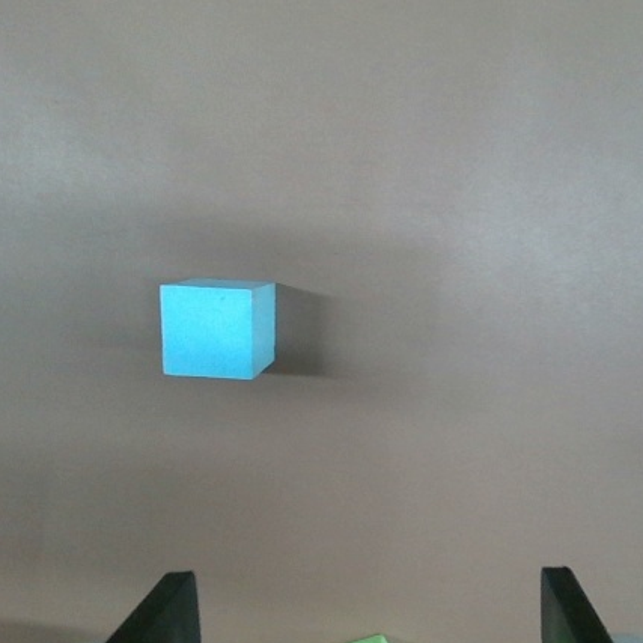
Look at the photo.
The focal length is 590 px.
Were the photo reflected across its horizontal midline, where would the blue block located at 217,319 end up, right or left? left
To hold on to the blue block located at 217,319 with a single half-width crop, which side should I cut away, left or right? right
